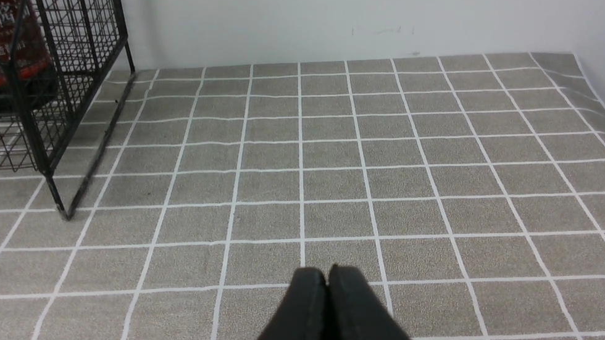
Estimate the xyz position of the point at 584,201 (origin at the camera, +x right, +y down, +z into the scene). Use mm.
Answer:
(199, 22, 395)

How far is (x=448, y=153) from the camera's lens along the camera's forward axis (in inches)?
17.56

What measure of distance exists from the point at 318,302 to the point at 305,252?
0.26 metres

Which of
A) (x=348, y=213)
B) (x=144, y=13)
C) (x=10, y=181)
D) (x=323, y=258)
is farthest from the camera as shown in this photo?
(x=144, y=13)

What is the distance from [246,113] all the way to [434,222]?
210mm

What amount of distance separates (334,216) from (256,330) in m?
0.11

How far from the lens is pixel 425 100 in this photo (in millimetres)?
517

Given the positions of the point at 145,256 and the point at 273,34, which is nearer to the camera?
the point at 145,256

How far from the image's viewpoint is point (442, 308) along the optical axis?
320 mm

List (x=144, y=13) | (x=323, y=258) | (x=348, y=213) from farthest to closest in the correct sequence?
(x=144, y=13)
(x=348, y=213)
(x=323, y=258)

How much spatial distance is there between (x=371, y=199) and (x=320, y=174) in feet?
0.16

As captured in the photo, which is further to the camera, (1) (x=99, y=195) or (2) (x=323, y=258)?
(1) (x=99, y=195)

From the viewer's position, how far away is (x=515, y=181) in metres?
0.42

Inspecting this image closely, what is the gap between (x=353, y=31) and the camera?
1.885 ft

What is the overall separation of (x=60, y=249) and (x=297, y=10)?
0.32 m

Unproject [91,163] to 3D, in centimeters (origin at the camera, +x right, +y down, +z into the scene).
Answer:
(-16.8, -0.5, 44.8)

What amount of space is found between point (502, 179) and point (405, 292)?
0.463 feet

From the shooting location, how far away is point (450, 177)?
1.381ft

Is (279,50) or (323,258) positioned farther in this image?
(279,50)

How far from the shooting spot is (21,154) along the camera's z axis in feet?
1.52

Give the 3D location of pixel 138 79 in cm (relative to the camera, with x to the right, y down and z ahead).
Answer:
(-16.5, -9.1, 56.8)

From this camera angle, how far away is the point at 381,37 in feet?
1.90

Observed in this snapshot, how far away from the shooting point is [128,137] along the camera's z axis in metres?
0.48
